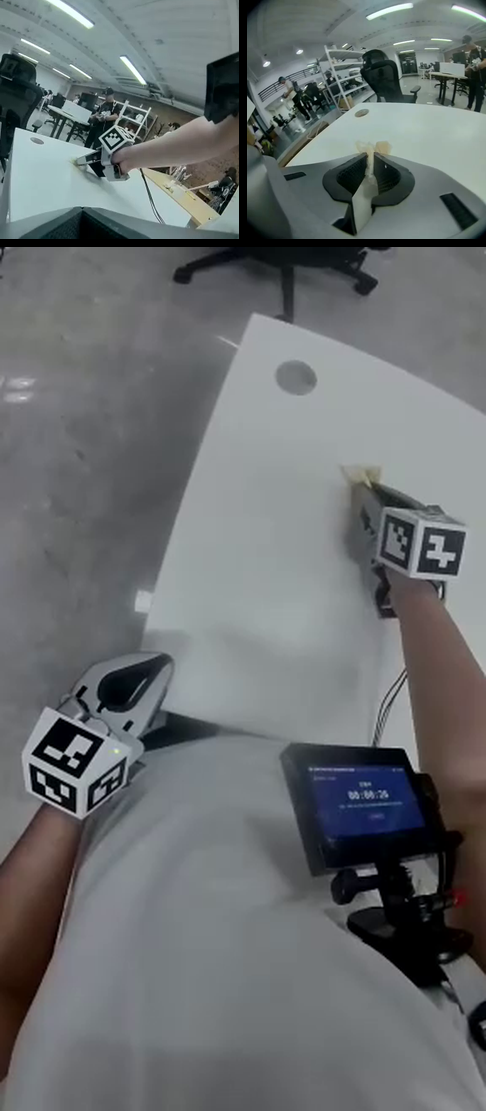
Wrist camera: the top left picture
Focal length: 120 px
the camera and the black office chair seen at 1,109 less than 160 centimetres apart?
yes

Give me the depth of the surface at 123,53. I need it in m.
~3.507 metres

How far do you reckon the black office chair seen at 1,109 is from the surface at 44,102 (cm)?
~505.5 centimetres

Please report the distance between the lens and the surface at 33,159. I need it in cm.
~27.2 centimetres

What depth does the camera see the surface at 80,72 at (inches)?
~214.6 inches

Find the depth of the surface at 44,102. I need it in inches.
~196.1 inches

